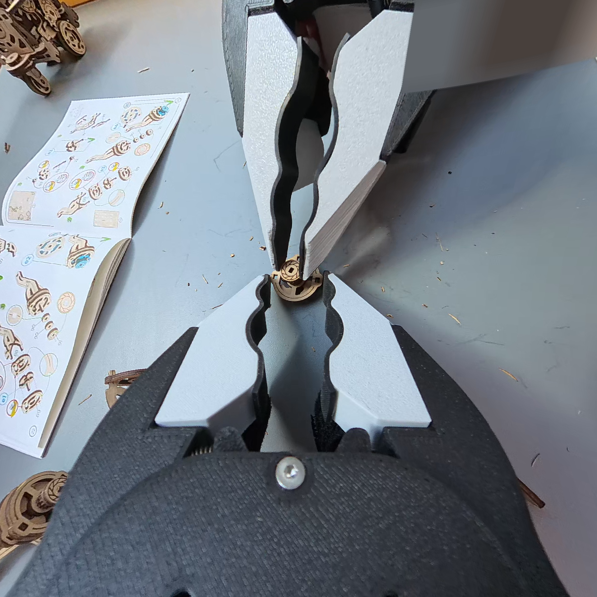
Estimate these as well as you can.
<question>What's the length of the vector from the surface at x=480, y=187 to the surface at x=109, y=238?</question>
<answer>260 mm</answer>
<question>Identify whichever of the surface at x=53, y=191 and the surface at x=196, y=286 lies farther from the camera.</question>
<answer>the surface at x=53, y=191</answer>
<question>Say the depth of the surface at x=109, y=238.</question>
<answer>192 mm</answer>
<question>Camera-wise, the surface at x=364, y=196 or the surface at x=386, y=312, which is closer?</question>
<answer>the surface at x=364, y=196</answer>
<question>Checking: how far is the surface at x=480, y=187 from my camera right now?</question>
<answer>154 mm</answer>
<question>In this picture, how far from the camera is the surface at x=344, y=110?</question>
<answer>95 mm</answer>
